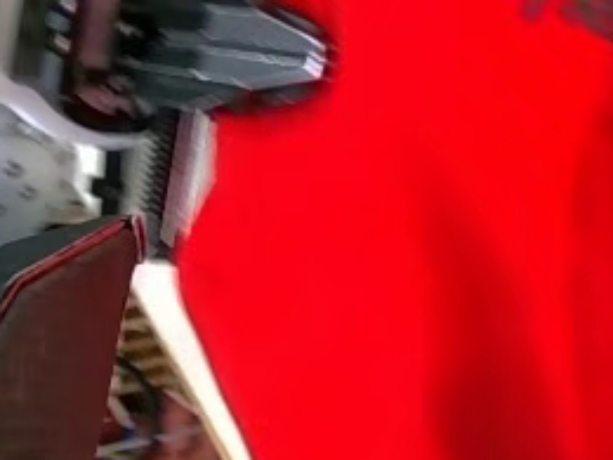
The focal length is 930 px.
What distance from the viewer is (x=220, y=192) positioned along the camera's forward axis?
271mm

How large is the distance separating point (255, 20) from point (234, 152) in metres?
0.05

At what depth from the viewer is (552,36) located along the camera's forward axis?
14.2 cm

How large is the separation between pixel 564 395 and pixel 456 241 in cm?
4.0

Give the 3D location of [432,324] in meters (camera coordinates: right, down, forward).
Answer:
(0.022, 0.016, 0.164)

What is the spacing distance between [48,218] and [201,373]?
11.5 centimetres

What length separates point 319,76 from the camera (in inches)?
8.61

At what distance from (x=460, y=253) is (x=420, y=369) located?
2.2 cm

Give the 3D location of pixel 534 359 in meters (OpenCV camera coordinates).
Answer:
(0.033, 0.019, 0.135)

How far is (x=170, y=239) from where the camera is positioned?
30.9 cm

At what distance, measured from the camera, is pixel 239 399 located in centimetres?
24.7

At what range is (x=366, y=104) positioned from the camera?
19.7 centimetres

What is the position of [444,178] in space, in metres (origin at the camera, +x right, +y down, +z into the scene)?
(0.025, -0.009, 0.167)

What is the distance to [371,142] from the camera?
0.19 meters

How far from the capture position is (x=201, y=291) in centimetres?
27.1

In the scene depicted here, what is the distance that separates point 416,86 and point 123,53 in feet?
0.33

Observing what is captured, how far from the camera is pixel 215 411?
0.26m
